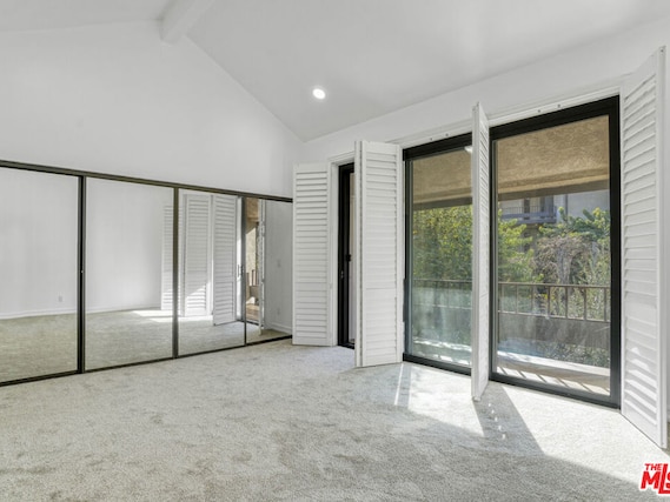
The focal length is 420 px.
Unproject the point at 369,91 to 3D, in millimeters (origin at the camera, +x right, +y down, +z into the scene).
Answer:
(337, -1601, 4215)

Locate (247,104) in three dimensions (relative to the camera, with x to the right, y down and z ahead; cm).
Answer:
(-105, -177, 501)

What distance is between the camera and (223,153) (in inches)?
187

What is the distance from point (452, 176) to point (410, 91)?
907mm

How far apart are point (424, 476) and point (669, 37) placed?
3.03m

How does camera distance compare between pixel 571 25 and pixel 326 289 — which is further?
pixel 326 289

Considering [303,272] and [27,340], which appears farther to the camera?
[303,272]

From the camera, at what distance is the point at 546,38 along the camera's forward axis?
3.04m

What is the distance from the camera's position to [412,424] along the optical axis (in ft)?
8.73

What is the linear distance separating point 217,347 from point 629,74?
4.27m

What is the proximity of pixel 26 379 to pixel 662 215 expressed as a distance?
15.3 ft

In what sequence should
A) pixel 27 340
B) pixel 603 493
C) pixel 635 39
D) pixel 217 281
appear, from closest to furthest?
1. pixel 603 493
2. pixel 635 39
3. pixel 27 340
4. pixel 217 281

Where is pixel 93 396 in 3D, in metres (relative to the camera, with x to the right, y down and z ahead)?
(-1.82, 1.10, 3.09)

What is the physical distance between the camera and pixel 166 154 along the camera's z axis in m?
4.30

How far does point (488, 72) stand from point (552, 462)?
2868mm

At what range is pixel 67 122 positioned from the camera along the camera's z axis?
3.66 metres

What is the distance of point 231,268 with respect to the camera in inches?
183

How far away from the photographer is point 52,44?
140 inches

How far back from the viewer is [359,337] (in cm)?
400

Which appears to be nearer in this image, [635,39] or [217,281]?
[635,39]

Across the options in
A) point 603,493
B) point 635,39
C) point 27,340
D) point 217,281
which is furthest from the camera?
point 217,281

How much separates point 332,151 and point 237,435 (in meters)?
3.52

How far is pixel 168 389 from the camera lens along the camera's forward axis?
328 centimetres
